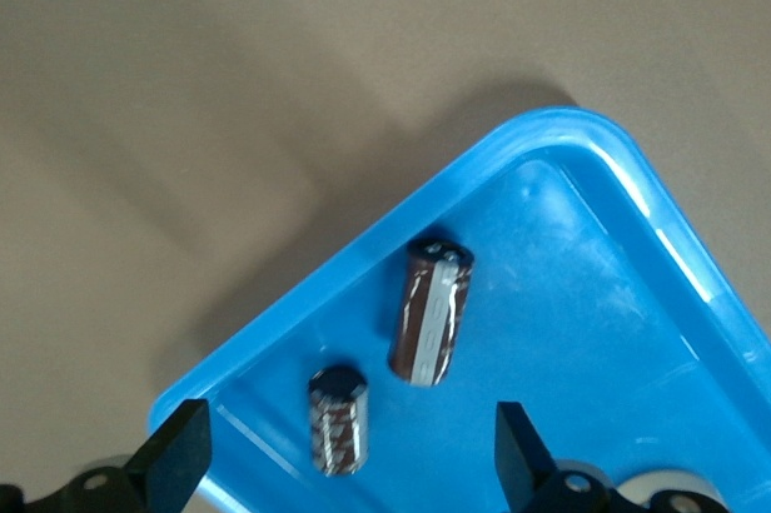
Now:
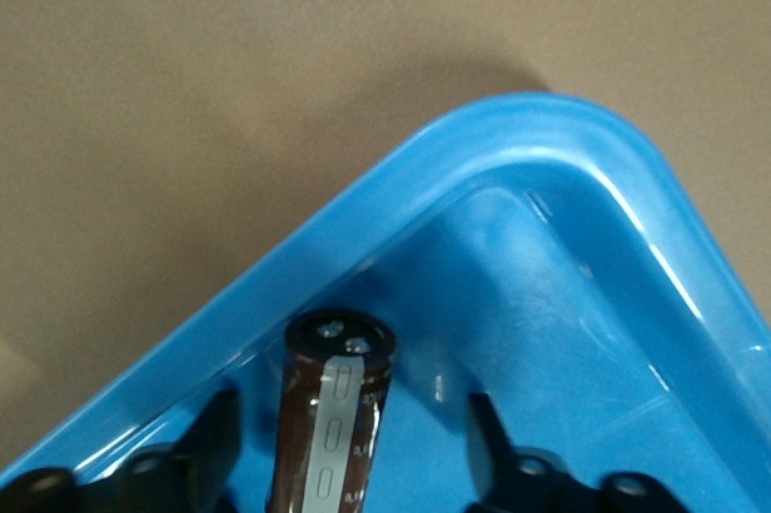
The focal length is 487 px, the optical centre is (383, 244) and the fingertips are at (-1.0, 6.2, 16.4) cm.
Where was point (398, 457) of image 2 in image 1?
[468, 340]
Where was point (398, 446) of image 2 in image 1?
[469, 331]
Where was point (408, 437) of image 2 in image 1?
[476, 325]
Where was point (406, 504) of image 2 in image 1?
[472, 373]
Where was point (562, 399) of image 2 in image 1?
[578, 300]
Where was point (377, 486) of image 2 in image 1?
[455, 356]
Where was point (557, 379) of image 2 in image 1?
[575, 286]
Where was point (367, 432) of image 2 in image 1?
[456, 309]
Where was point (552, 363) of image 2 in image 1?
[572, 275]
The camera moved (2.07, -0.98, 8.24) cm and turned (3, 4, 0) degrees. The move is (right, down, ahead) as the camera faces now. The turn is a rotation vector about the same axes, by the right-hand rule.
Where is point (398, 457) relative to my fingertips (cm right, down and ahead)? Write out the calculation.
In image 1: (468, 340)
Lens distortion: small
With the camera's turn undone = (468, 340) rotated by (-3, -4, 0) degrees = (434, 366)
Shift in y = 366 - 457 = -91 px
Pixels from centre = 366 - 244 = 122 px
Depth = (focal length × move down - pixels from centre × move ahead) / shift = (487 × (-0.98) - 122 × 8.24) / (-91) = (-477.26 - 1005.28) / (-91) = -1482.54 / (-91) = 16.3 cm
Right of the camera = (x - centre x) × depth / focal length = (398 - 383) × 16.3 / 487 = 0.5 cm
Down from the camera = (y - centre y) × depth / focal length = (457 - 244) × 16.3 / 487 = 7.1 cm
From the fingertips = (right, down, depth) - fingertips = (0.5, 7.1, 16.3) - (-1.0, 6.2, 16.4) = (1.5, 0.9, -0.1) cm
Is that point where the fingertips would close? maybe
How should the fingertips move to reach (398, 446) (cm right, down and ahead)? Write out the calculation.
In image 1: (469, 331)
Lens distortion: small
With the camera's turn undone = (469, 331) rotated by (-3, -4, 0) degrees = (435, 357)
Shift in y = 357 - 446 = -89 px
Pixels from centre = 357 - 244 = 113 px
Depth = (focal length × move down - pixels from centre × move ahead) / shift = (487 × (-0.98) - 113 × 8.24) / (-89) = (-477.26 - 931.12) / (-89) = -1408.38 / (-89) = 15.8 cm
Right of the camera = (x - centre x) × depth / focal length = (398 - 383) × 15.8 / 487 = 0.5 cm
Down from the camera = (y - centre y) × depth / focal length = (446 - 244) × 15.8 / 487 = 6.6 cm
From the fingertips = (right, down, depth) - fingertips = (0.5, 6.6, 15.8) - (-1.0, 6.2, 16.4) = (1.5, 0.4, -0.6) cm
Is that point where the fingertips would close? yes
